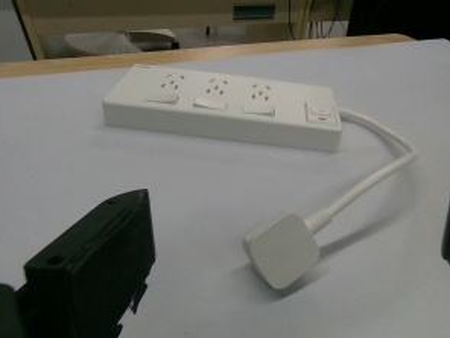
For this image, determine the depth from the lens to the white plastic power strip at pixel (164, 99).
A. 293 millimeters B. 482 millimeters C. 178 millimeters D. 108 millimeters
A
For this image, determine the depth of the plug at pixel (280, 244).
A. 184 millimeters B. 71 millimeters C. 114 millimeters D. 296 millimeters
A
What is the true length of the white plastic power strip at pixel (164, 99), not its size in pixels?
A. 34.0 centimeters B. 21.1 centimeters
B
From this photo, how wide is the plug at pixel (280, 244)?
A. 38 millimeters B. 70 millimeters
A
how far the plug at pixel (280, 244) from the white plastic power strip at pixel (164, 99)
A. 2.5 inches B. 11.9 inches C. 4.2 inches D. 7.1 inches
D
